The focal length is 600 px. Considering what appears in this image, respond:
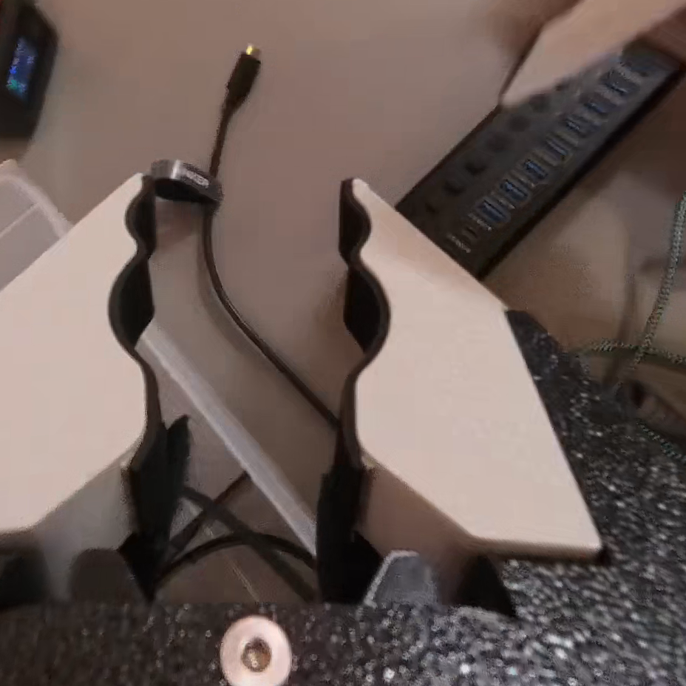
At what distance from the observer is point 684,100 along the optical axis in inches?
11.76

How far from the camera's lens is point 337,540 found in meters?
0.28

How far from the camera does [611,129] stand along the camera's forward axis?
27.4 cm

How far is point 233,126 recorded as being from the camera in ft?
1.00

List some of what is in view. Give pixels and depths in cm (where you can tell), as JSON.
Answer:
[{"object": "long black hub", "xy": [554, 148], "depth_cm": 27.4}, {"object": "lit screen", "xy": [22, 66], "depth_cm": 28.2}, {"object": "thin black USB cable", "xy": [213, 276]}]

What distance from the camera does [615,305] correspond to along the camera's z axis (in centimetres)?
29.0

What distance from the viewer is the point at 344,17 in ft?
1.02

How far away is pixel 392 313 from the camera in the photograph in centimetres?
9.5

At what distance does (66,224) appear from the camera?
0.21 metres
